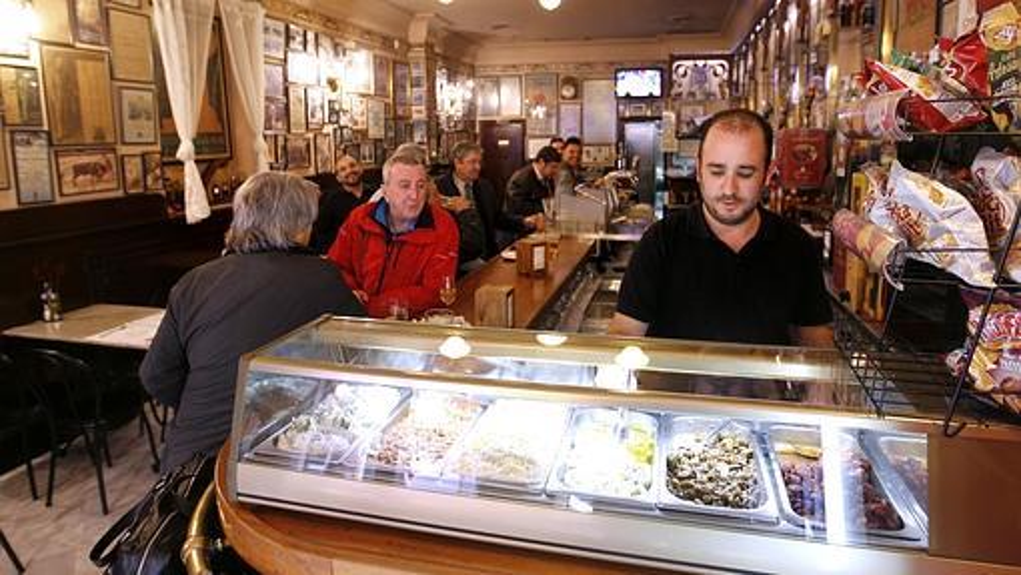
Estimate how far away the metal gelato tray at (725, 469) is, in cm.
140.2
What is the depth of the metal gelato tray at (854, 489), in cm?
128.3
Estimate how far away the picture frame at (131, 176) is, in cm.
554.5
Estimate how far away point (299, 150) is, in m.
7.88
